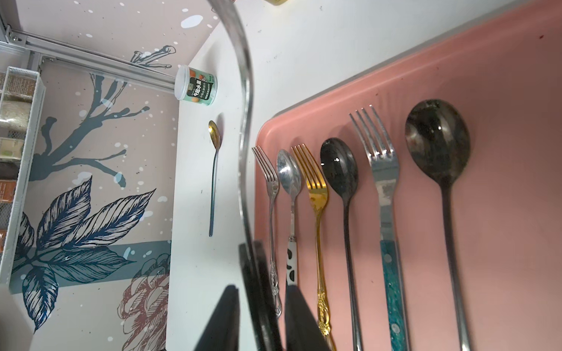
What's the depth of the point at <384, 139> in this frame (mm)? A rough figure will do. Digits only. 230
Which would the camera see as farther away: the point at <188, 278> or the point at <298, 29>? point at <188, 278>
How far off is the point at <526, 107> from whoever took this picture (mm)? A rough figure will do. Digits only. 162
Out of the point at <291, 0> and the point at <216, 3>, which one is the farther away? point at <291, 0>
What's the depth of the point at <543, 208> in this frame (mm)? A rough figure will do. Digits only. 156
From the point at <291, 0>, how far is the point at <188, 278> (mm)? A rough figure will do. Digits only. 542
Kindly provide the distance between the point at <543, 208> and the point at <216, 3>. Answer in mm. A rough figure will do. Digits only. 196
